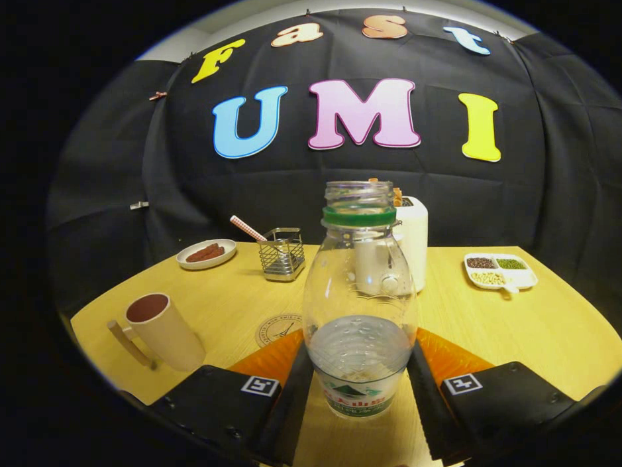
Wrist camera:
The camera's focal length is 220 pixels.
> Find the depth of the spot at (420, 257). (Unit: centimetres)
30.1 centimetres
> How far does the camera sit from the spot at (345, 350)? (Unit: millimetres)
88 millimetres
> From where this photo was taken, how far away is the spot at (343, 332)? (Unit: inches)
3.5 inches
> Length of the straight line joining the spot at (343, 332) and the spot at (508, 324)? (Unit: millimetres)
292 millimetres
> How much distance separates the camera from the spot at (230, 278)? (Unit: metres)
0.476 metres
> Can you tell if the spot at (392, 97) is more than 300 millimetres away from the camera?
Yes
